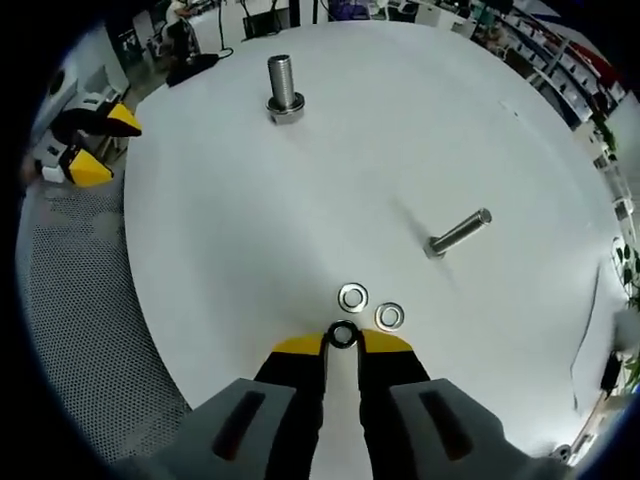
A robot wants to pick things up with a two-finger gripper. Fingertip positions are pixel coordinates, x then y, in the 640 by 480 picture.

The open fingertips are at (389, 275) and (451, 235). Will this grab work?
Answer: No

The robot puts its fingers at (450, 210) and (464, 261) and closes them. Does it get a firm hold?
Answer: Yes

